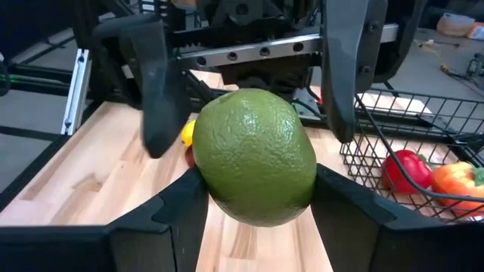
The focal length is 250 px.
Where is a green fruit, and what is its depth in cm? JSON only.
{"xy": [254, 156], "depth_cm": 7.9}
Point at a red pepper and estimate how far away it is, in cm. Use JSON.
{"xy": [394, 180], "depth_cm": 37.7}
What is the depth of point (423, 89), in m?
2.660
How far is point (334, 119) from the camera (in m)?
0.096
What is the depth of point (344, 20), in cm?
11.4
